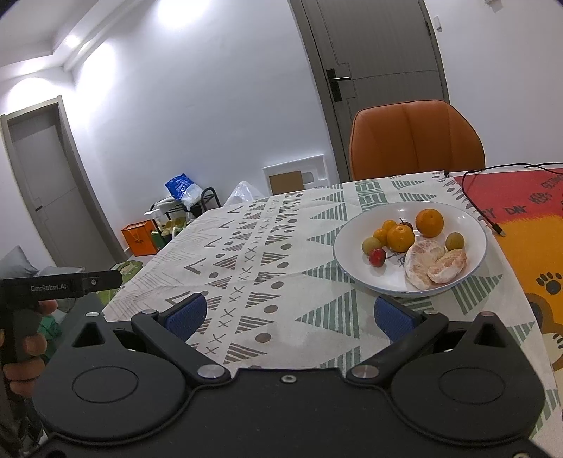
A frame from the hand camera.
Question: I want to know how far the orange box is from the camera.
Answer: 93.8 inches or so.

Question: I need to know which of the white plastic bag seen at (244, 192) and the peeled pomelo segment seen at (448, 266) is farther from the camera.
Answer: The white plastic bag is the farther one.

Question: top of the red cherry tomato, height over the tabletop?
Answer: It reaches 1.0 inches.

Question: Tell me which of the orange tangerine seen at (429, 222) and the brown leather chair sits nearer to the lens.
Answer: Pretty sure it's the orange tangerine.

